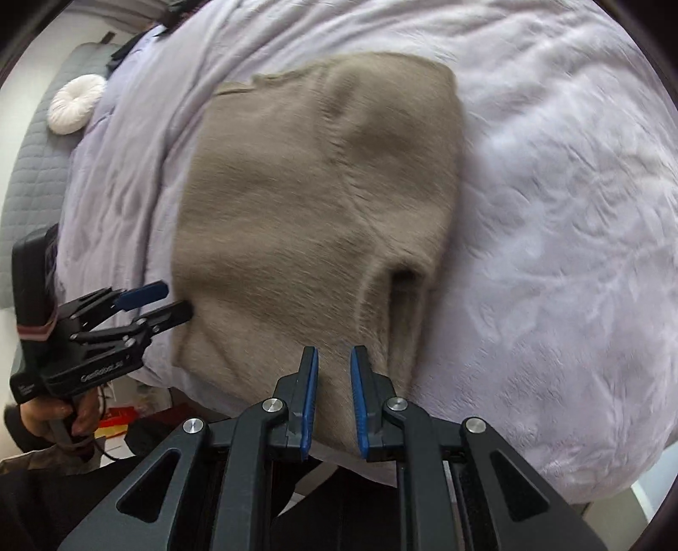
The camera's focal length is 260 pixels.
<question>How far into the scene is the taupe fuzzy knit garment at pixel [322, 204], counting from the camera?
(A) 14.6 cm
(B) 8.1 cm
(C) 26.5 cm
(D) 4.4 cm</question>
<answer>A</answer>
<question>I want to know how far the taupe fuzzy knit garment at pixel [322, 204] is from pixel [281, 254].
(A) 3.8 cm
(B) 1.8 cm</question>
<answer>A</answer>
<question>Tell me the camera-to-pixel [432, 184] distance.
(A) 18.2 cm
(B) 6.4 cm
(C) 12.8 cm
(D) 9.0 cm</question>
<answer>C</answer>
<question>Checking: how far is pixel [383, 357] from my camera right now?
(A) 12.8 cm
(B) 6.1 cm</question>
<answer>A</answer>
